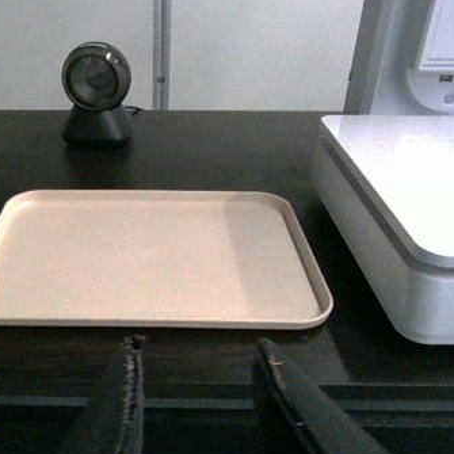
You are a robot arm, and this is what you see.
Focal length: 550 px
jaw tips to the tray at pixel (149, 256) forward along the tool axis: 0.357 meters
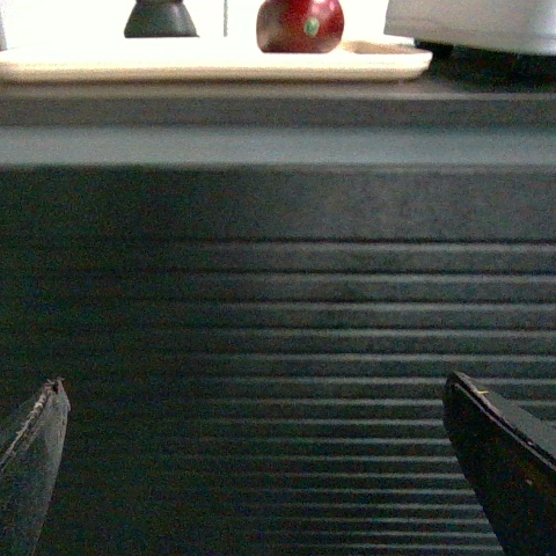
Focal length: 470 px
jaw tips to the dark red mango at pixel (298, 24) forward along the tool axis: 0.365 meters
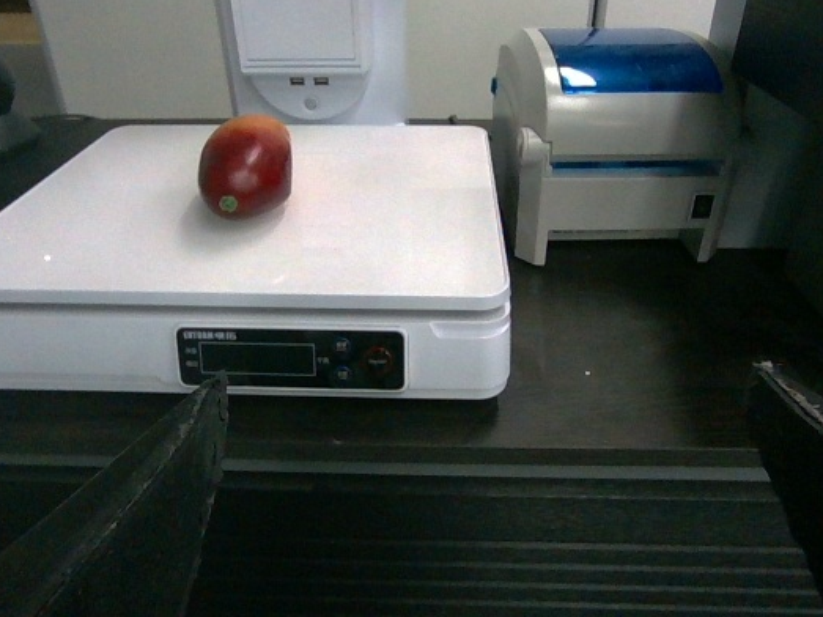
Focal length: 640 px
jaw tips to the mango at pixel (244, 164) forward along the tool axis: 0.297 meters
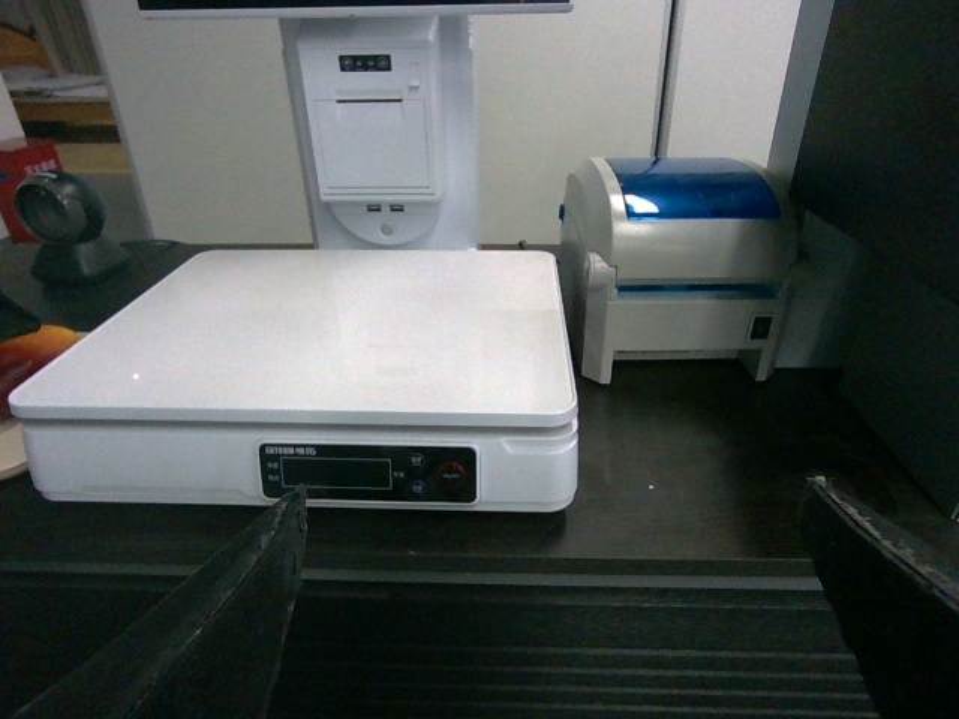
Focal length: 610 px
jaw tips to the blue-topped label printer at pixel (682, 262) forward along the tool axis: 0.392 meters
